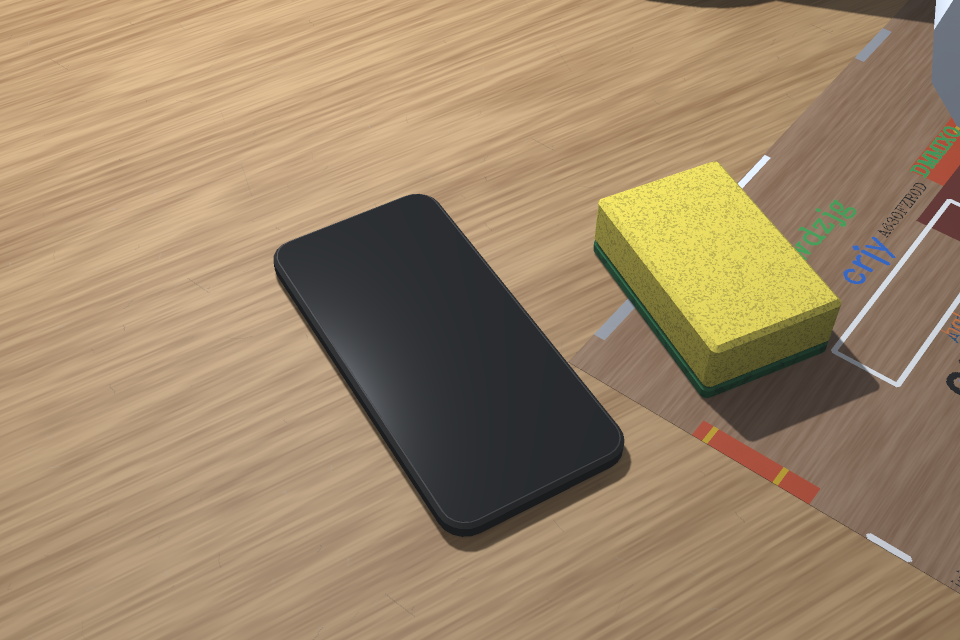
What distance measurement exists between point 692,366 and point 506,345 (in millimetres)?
71

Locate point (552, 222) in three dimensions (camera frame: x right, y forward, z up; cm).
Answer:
(3.1, 53.4, 4.2)

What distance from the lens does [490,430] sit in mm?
453

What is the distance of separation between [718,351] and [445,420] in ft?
0.334

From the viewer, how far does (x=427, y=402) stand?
0.461 m

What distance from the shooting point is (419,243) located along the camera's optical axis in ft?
1.687

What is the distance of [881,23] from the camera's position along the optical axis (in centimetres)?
62.9

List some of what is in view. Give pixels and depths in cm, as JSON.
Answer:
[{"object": "phone", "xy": [447, 364], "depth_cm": 47.3}]

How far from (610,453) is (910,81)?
10.74 inches

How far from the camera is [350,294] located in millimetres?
495

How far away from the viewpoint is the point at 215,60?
1.983 ft

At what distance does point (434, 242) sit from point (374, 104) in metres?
0.102

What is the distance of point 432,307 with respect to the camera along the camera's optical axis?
1.612ft

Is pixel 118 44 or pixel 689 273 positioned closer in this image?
pixel 689 273

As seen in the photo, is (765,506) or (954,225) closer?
(765,506)

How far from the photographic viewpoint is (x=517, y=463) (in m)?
0.444

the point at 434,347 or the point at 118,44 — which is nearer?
the point at 434,347

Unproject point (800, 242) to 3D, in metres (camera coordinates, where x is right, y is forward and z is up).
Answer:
(0.135, 0.528, 0.033)
